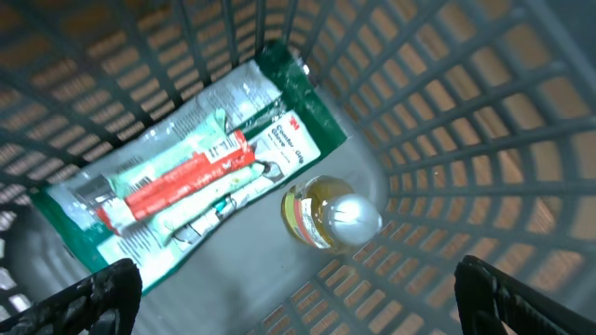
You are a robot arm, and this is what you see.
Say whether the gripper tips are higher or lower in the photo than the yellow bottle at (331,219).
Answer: lower
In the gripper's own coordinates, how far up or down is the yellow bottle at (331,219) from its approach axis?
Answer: down by 1.4 inches
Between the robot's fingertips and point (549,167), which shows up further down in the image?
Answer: the robot's fingertips
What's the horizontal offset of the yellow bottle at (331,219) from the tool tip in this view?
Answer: right by 0.8 inches
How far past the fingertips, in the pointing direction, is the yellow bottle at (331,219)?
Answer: 3.1 inches
